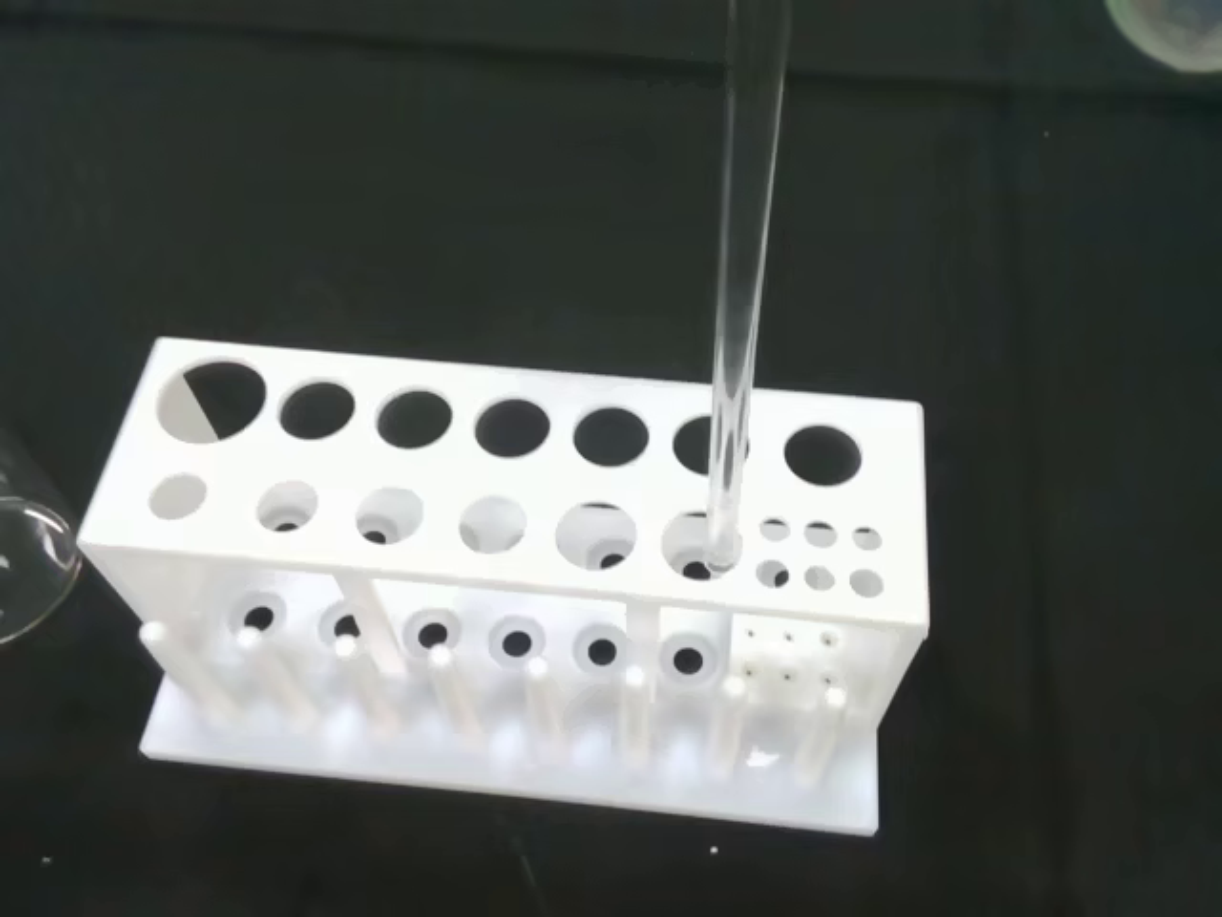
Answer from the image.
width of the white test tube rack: 13.4 centimeters
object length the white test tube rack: 23.0 centimeters
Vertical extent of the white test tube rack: 8.8 centimeters
